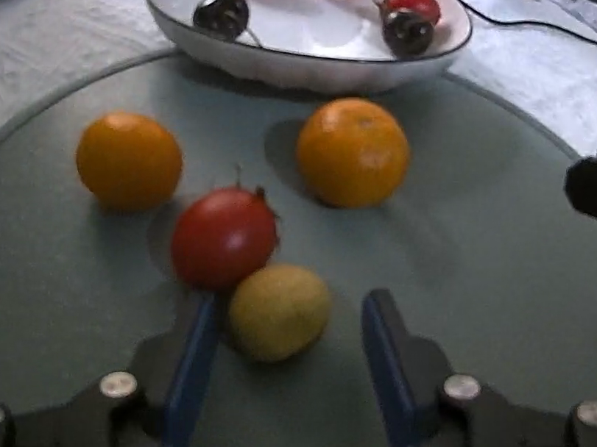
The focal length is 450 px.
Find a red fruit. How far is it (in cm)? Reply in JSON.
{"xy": [225, 234], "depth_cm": 12.0}
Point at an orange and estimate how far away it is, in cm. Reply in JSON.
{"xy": [352, 148], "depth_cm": 14.4}
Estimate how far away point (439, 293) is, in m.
0.143
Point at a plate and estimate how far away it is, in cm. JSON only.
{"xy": [352, 61], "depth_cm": 16.6}
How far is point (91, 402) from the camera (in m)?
0.071
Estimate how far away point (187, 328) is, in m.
0.099
